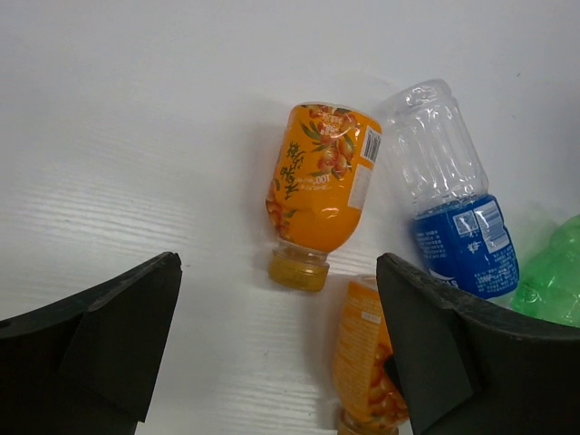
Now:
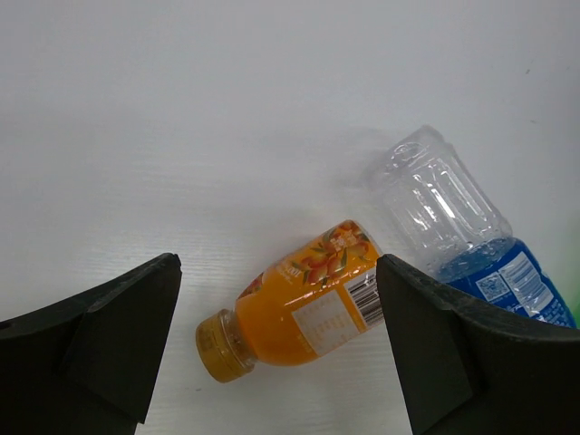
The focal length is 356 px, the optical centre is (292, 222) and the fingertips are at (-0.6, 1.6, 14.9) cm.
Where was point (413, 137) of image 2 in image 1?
[426, 84]
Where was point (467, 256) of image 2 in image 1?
[450, 195]
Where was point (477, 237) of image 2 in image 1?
[462, 182]
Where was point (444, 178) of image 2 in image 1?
[447, 124]
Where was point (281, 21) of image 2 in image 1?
out of view
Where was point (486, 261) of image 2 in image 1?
[464, 201]
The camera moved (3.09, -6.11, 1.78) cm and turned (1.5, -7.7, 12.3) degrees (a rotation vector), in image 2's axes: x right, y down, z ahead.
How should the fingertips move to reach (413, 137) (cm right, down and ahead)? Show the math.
In image 1: (426, 84)
Lens distortion: small
Without the rotation = (426, 84) rotated by (-1.5, 7.7, -12.3) degrees = (448, 56)
Shift in y = 56 − 137 = -81 px
Pixels from centre = 56 − 222 = -166 px
Depth = (focal length × move down − pixels from centre × move ahead) ÷ shift = (356 × (-6.11) − (-166) × 1.78) ÷ (-81) = (-2175.16 − (-295.48)) ÷ (-81) = -1879.68 ÷ (-81) = 23.2 cm
Right of the camera = (x − centre x) × depth ÷ focal length = (413 − 292) × 23.2 ÷ 356 = 7.9 cm
Down from the camera = (y − centre y) × depth ÷ focal length = (137 − 222) × 23.2 ÷ 356 = -5.5 cm
Offset = (right, down, depth) − fingertips = (7.9, -5.5, 23.2) − (-0.6, 1.6, 14.9) = (8.5, -7.1, 8.3) cm
If I closed now, would that point be between the fingertips? no
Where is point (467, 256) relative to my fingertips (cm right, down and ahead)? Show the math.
In image 1: (450, 195)
Lens distortion: small
Without the rotation = (450, 195) rotated by (-1.5, 7.7, -12.3) degrees = (501, 162)
Shift in y = 162 − 256 = -94 px
Pixels from centre = 162 − 222 = -60 px
Depth = (focal length × move down − pixels from centre × move ahead) ÷ shift = (356 × (-6.11) − (-60) × 1.78) ÷ (-94) = (-2175.16 − (-106.8)) ÷ (-94) = -2068.36 ÷ (-94) = 22.0 cm
Right of the camera = (x − centre x) × depth ÷ focal length = (467 − 292) × 22.0 ÷ 356 = 10.8 cm
Down from the camera = (y − centre y) × depth ÷ focal length = (256 − 222) × 22.0 ÷ 356 = 2.1 cm
Offset = (right, down, depth) − fingertips = (10.8, 2.1, 22.0) − (-0.6, 1.6, 14.9) = (11.4, 0.5, 7.1) cm
If I closed now, would that point be between the fingertips? no
